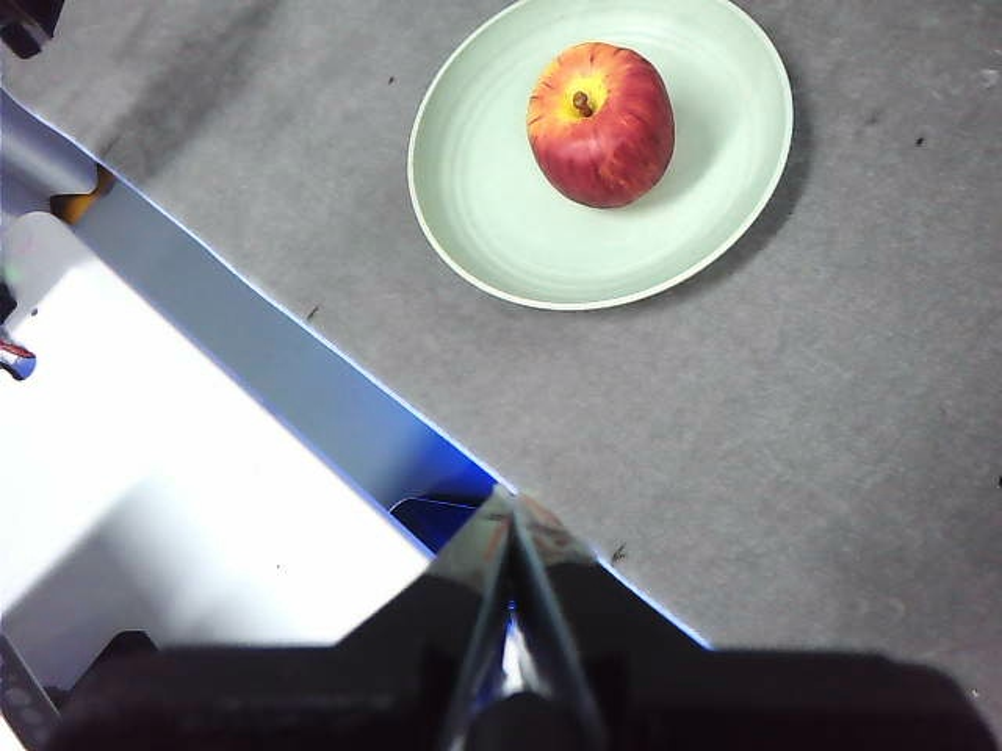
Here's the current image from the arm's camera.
How wide does the hand have to open to take the apple? (in mm)
Answer: Roughly 70 mm.
Please give distance of the green plate at pixel x=501, y=204 from the apple at pixel x=601, y=124. (in mm)
Answer: Roughly 90 mm.
